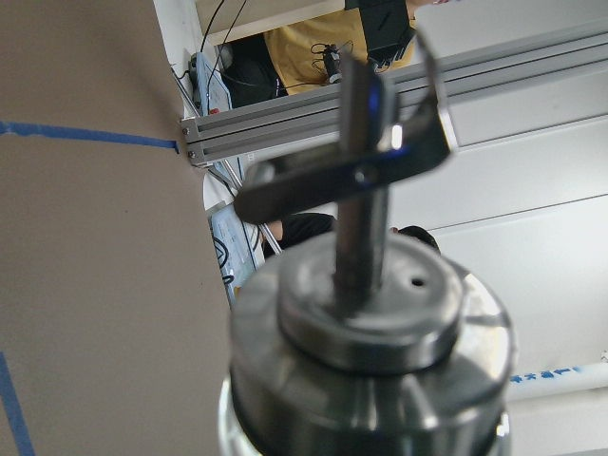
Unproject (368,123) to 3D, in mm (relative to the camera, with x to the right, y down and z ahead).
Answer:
(18, -30, 125)

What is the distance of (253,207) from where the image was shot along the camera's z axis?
0.140 m

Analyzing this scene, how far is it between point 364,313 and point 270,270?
0.045 metres

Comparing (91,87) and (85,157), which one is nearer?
(85,157)

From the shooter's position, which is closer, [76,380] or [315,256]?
[315,256]

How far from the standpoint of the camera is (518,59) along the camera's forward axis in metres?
0.544

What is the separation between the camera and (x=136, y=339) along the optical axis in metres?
0.404

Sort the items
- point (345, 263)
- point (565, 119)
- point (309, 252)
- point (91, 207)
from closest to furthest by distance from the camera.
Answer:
1. point (345, 263)
2. point (309, 252)
3. point (91, 207)
4. point (565, 119)

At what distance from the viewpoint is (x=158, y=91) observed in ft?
1.848

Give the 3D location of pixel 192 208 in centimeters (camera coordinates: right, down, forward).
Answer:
(-15.3, -2.4, 59.5)

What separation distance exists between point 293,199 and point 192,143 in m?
0.503

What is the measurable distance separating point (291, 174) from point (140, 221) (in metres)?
0.359

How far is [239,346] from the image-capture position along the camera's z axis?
143 millimetres

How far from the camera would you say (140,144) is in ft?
1.596

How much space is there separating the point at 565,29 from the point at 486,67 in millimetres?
103

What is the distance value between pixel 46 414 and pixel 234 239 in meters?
0.723

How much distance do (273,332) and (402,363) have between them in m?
0.042

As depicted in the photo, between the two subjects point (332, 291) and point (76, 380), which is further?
point (76, 380)

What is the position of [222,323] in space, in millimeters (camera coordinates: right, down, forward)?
(-117, 138, 623)

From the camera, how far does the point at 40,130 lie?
13.12 inches

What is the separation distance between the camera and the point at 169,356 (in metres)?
0.456

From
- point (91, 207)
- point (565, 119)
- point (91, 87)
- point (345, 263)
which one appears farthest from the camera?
point (565, 119)

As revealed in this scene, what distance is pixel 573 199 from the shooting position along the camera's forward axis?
8.047ft
